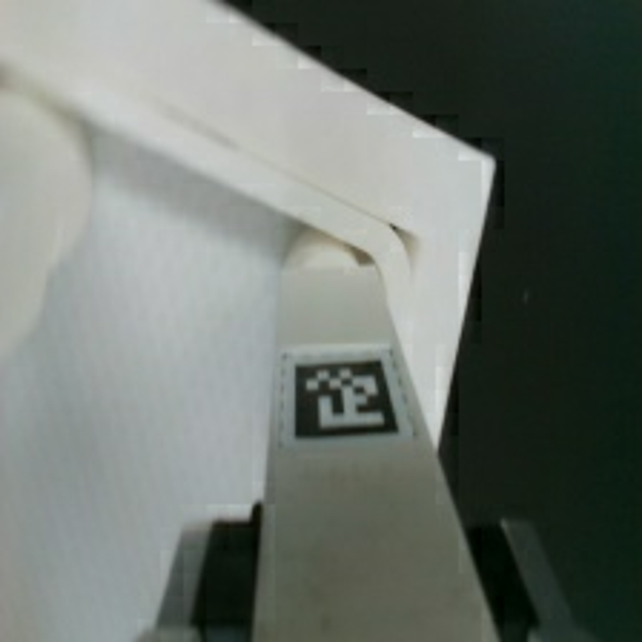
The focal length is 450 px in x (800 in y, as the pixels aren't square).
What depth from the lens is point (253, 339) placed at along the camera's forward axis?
176 millimetres

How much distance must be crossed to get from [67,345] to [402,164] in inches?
5.02

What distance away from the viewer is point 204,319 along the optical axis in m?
0.17

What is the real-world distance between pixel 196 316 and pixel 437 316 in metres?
0.09

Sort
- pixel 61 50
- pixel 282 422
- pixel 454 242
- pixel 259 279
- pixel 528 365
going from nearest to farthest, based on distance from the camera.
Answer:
pixel 282 422
pixel 61 50
pixel 454 242
pixel 259 279
pixel 528 365

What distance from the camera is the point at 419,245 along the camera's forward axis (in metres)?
0.15

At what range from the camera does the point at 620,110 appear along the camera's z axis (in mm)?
181

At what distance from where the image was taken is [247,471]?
18.5cm

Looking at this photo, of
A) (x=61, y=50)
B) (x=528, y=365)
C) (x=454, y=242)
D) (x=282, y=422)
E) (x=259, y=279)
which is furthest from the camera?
(x=528, y=365)

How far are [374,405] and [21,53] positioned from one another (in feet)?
0.38

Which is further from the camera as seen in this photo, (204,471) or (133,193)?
(204,471)

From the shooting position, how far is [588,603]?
22.0 cm

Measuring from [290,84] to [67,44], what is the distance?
64 millimetres

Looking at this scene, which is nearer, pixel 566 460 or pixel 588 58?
pixel 588 58

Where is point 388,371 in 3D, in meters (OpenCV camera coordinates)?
(0.013, 0.007, 0.096)

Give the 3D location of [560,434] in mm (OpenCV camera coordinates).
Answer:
(104, 30, 202)

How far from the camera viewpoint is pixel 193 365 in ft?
0.58

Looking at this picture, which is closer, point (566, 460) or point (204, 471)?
point (204, 471)

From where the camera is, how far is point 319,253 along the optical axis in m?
0.15

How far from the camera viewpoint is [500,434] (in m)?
0.20

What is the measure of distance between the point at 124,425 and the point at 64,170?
0.06 m

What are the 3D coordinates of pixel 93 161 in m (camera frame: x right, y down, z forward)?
(-0.081, -0.030, 0.158)
